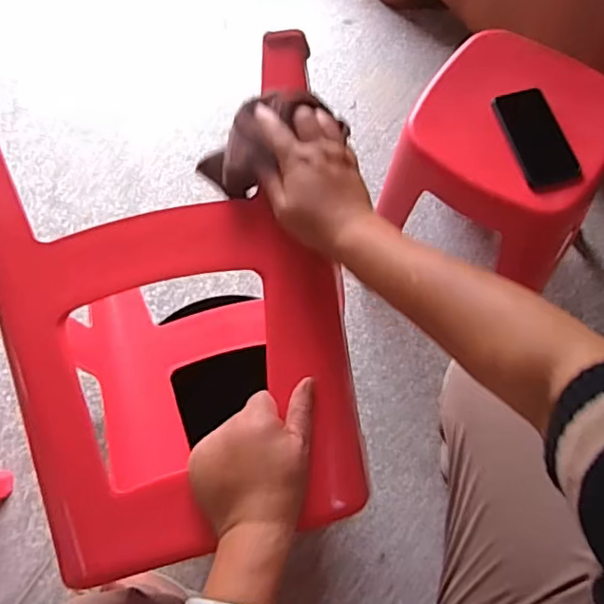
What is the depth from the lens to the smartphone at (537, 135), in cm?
84.7
